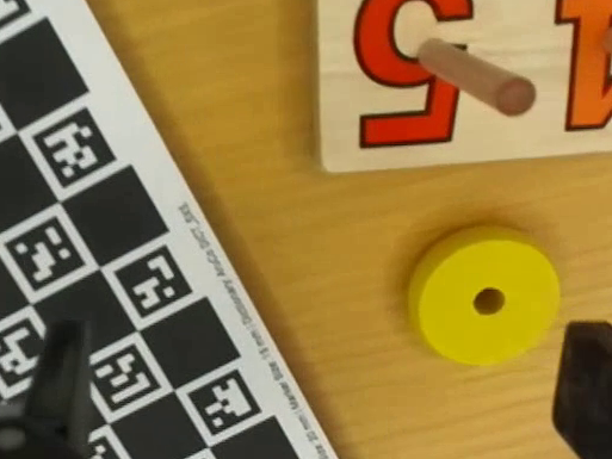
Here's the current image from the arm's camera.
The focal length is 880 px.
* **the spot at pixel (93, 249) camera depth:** 8 inches.
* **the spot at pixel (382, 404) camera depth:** 10 inches.
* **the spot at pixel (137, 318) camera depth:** 9 inches.
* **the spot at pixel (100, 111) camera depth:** 8 inches.
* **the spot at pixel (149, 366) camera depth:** 9 inches.
